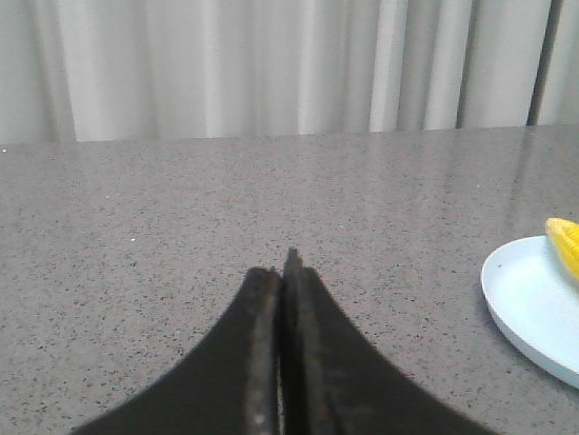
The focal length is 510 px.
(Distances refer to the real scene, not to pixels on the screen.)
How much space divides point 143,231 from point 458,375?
1.011ft

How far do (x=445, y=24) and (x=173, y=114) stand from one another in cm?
40.7

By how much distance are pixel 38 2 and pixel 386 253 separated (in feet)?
1.788

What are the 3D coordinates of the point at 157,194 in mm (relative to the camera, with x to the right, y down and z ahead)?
(-147, -26, 573)

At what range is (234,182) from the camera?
23.62 inches

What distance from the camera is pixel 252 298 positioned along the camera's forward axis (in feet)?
0.338

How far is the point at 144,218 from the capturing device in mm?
521

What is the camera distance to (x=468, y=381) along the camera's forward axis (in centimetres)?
33.5

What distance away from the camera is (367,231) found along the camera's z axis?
501 millimetres

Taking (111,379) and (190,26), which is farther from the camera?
(190,26)

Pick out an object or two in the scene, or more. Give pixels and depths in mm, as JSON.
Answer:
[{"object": "plate", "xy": [541, 317], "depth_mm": 385}]

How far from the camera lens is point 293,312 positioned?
0.336 feet

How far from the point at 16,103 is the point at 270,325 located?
726 mm

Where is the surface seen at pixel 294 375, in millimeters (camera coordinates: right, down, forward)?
(1, 28, 93)

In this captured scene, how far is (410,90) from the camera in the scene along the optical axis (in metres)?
0.766

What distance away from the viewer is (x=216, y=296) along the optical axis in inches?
16.10

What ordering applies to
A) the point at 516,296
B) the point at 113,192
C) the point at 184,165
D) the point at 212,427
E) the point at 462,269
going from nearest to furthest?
the point at 212,427 < the point at 516,296 < the point at 462,269 < the point at 113,192 < the point at 184,165

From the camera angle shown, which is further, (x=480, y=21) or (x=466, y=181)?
(x=480, y=21)
